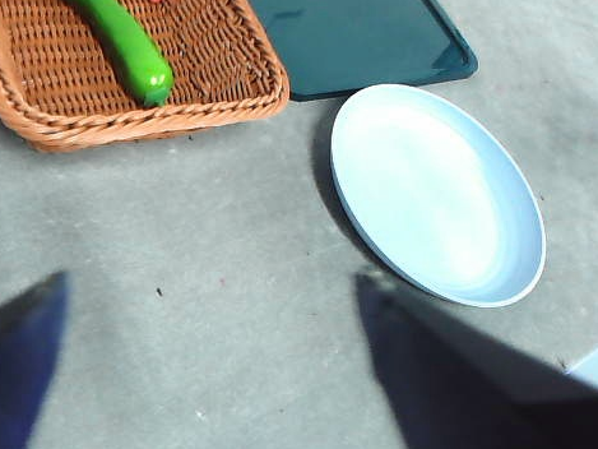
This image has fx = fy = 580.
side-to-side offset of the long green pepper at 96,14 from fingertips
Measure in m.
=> 0.081 to the left
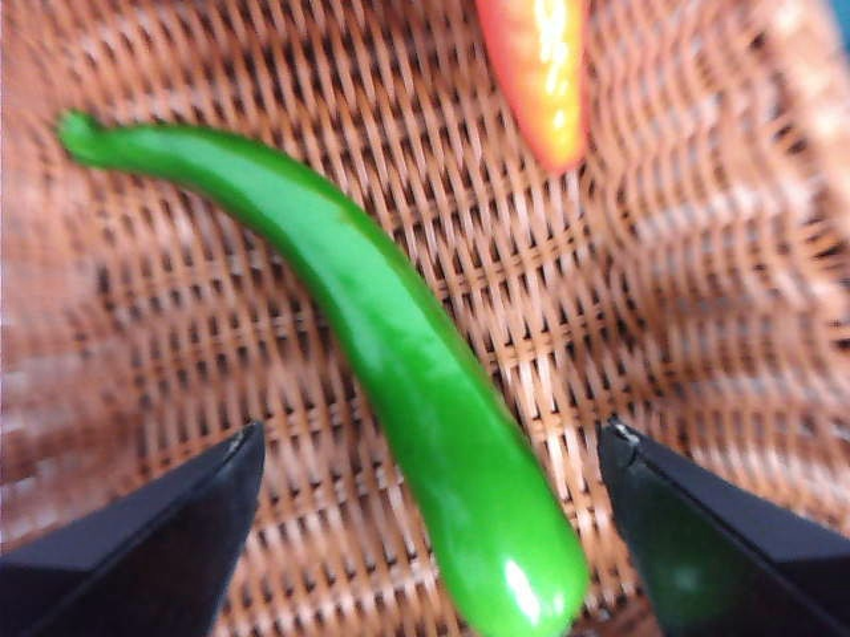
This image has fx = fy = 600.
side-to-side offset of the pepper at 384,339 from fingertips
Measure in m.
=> 0.011 to the left
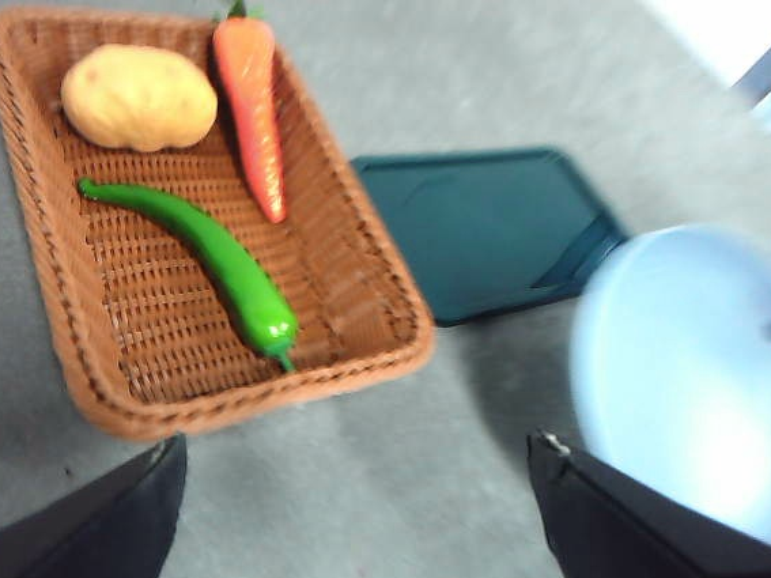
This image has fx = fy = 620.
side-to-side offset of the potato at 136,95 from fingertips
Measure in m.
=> 0.133 to the left
